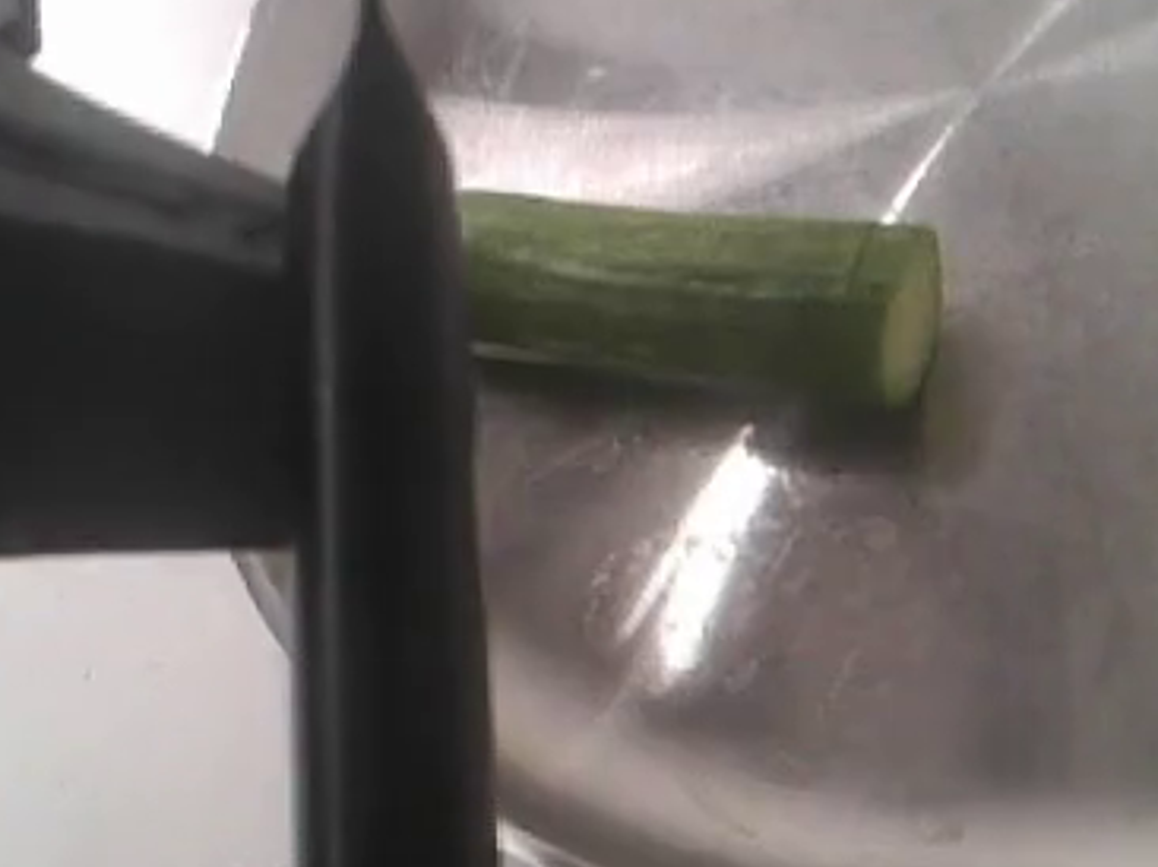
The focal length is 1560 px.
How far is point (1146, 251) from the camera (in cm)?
20.9
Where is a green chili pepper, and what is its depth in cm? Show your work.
Pixel: (694, 295)
Endpoints: (690, 385), (703, 218)
Size in the image = sqrt((703 - 690)^2 + (385 - 218)^2) = 168 px
Physical size ≈ 2.3 cm
Depth = focal length * physical size / size in the image = 1560 * 2.3 / 168 = 21.4 cm
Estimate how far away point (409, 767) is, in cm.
10.0
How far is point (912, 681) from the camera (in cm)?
20.4
